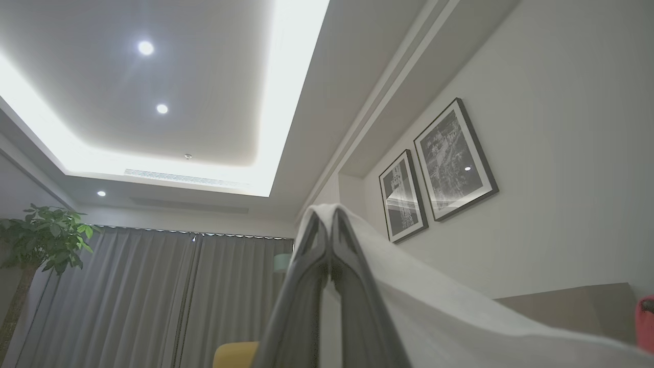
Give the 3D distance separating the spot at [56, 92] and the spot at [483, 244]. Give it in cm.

They're about 333.8 cm apart.

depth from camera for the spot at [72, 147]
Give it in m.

I'd say 2.552 m.

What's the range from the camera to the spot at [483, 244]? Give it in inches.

Estimated at 47.2 in.

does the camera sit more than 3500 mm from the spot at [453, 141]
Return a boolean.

false

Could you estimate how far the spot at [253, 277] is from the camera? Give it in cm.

359.0 cm.

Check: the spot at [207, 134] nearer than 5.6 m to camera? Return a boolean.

true

